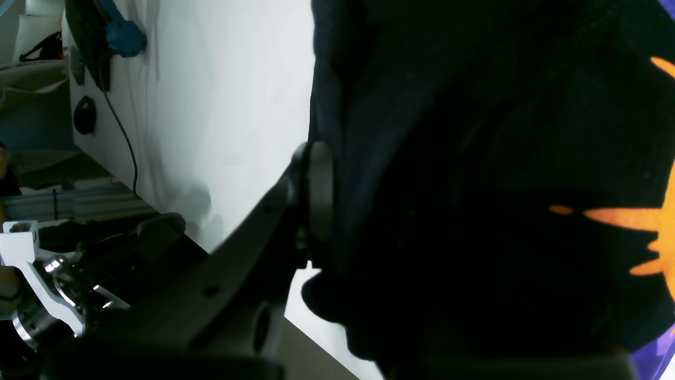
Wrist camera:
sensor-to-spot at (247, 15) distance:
284 mm
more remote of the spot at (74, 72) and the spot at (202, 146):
the spot at (74, 72)
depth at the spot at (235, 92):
312 mm
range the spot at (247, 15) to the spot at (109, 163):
586 mm
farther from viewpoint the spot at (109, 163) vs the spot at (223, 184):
the spot at (109, 163)
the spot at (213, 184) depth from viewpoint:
367 mm
